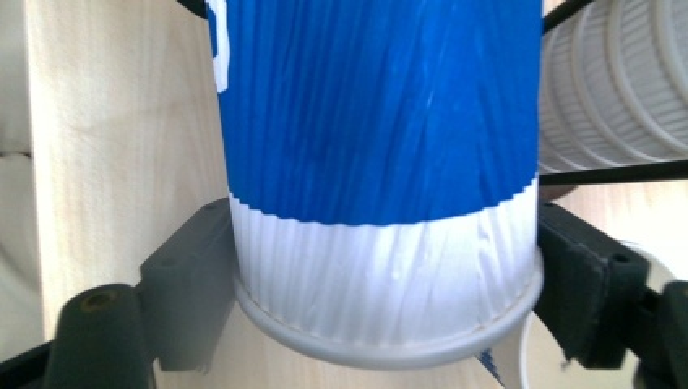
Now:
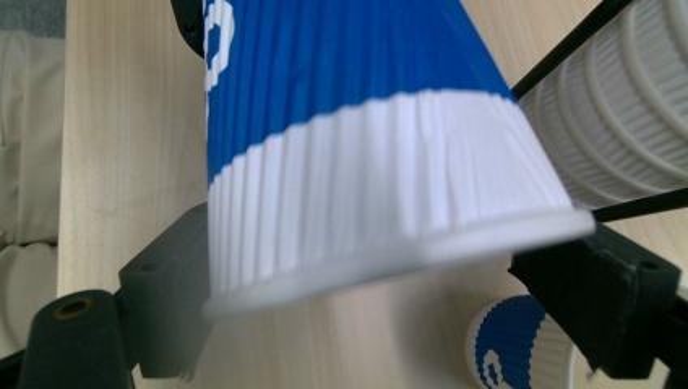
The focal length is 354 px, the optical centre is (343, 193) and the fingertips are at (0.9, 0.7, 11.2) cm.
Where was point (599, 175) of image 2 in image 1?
[595, 137]
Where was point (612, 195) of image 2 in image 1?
[604, 158]
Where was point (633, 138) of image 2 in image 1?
[639, 105]
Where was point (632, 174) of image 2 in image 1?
[628, 140]
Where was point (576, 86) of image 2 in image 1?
[593, 39]
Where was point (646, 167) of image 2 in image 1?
[644, 135]
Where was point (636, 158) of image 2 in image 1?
[637, 124]
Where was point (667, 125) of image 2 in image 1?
[679, 94]
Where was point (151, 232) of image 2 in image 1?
[132, 154]
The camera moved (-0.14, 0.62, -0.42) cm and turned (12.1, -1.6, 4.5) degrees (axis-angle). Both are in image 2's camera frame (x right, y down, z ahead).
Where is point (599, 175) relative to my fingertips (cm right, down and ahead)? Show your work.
Match in image 1: (595, 137)
Lens distortion: small, but the parallax is too slight for a reliable depth
Estimated depth: about 13.9 cm
Right of the camera = (x - centre x) * depth / focal length = (599 - 343) * 13.9 / 354 = 10.1 cm
Down from the camera = (y - centre y) * depth / focal length = (175 - 193) * 13.9 / 354 = -0.7 cm
From the fingertips = (right, down, depth) - fingertips = (10.1, -0.7, 13.9) - (0.9, 0.7, 11.2) = (9.2, -1.4, 2.7) cm
Between the fingers? no
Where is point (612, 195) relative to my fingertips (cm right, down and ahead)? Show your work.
Match in image 1: (604, 158)
Lens distortion: small
Without the rotation = (604, 158) rotated by (-12.1, 1.6, -4.5) degrees = (618, 212)
Disparity in y = 212 - 195 = 17 px
Pixels from centre = 212 - 193 = 19 px
Depth = (focal length * move down - pixels from centre * move ahead) / disparity = (354 * 0.62 - 19 * (-0.42)) / 17 = (219.48 - (-7.98)) / 17 = 227.46 / 17 = 13.4 cm
Right of the camera = (x - centre x) * depth / focal length = (612 - 343) * 13.4 / 354 = 10.2 cm
Down from the camera = (y - centre y) * depth / focal length = (195 - 193) * 13.4 / 354 = 0.1 cm
From the fingertips = (right, down, depth) - fingertips = (10.2, 0.1, 13.4) - (0.9, 0.7, 11.2) = (9.3, -0.6, 2.2) cm
Between the fingers? no
